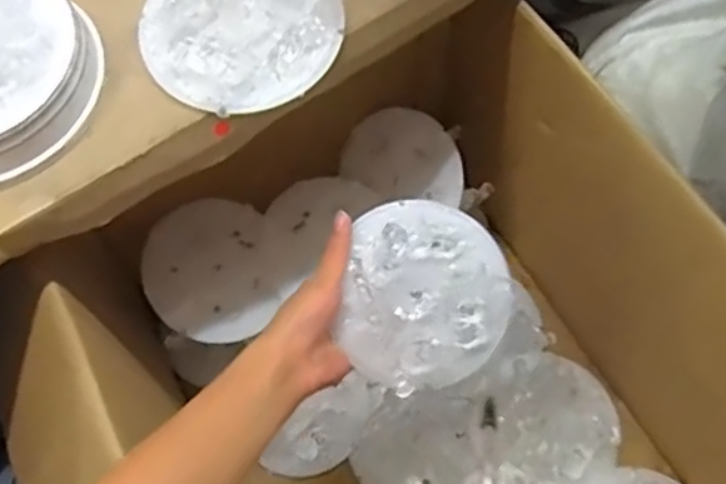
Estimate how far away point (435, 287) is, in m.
0.537
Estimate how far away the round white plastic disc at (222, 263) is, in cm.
67.0
